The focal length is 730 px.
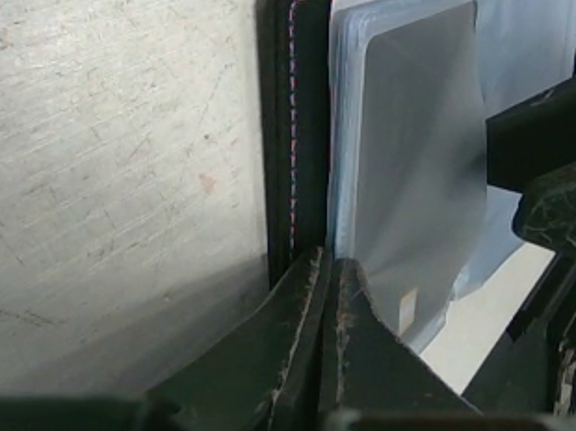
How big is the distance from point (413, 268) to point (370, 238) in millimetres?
28

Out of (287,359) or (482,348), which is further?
(482,348)

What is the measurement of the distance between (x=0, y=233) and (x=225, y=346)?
0.031m

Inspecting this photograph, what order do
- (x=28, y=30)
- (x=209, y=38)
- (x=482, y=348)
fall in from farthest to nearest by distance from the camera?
(x=482, y=348) > (x=209, y=38) > (x=28, y=30)

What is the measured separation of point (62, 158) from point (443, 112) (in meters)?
0.097

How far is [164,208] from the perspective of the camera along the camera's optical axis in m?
0.117

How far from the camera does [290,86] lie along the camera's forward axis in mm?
129

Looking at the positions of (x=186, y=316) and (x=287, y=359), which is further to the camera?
(x=186, y=316)

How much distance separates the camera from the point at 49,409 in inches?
1.40

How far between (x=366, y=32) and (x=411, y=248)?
6.1 centimetres

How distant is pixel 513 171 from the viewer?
0.189m

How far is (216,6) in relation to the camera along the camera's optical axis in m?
0.116

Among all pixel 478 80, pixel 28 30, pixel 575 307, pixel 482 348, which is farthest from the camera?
pixel 575 307

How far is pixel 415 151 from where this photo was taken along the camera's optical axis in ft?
0.532

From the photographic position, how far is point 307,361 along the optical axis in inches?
3.62

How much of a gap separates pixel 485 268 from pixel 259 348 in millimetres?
157

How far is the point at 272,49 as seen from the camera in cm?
12.6

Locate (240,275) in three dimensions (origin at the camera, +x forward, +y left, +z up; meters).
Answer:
(0.137, 0.008, -0.011)

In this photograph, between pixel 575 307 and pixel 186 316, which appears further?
pixel 575 307

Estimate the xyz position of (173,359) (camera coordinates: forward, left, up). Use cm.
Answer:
(12.7, 1.9, -2.4)

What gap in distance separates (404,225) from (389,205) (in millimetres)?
11

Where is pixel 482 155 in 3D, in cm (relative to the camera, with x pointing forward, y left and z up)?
(19.6, -5.3, 1.7)

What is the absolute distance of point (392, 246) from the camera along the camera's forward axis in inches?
6.55
